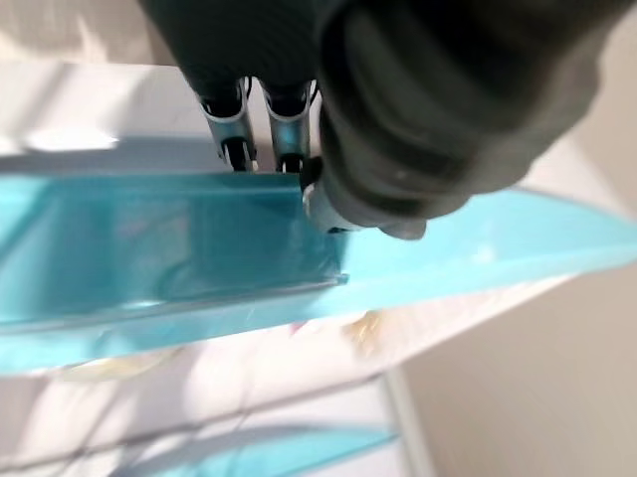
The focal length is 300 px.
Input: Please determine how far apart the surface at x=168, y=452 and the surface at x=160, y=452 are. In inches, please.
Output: roughly 0.3 in
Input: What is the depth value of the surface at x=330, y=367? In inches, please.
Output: roughly 15.8 in
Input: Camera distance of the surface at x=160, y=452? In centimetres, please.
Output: roughly 31.4 cm
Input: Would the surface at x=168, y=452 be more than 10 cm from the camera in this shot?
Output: yep
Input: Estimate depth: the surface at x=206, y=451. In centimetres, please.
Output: roughly 32.1 cm
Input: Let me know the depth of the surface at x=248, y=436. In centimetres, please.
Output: roughly 33.6 cm
